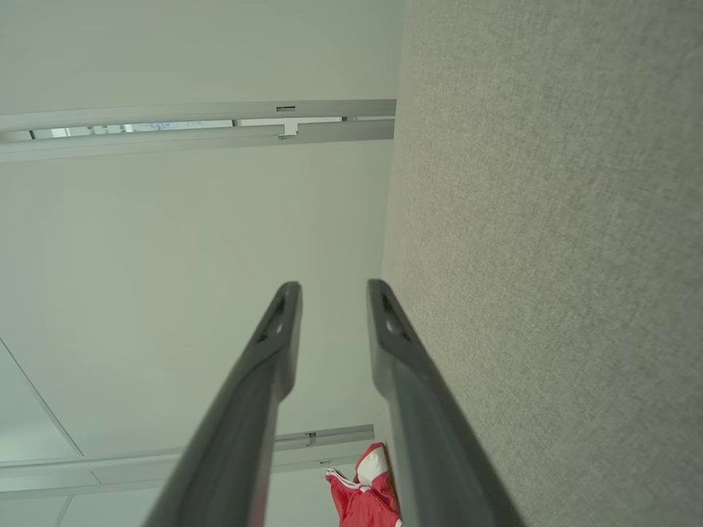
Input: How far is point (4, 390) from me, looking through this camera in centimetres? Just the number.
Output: 91.0
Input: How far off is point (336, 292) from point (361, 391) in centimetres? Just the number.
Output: 39.3
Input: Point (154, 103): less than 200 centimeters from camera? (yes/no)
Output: yes
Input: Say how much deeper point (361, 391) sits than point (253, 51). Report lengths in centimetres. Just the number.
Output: 50.9
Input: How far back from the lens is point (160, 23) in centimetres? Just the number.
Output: 57.4
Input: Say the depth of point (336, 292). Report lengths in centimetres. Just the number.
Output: 91.1
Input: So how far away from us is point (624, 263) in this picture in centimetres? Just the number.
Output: 15.5
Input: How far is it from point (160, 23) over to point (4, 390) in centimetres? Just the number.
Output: 105.9
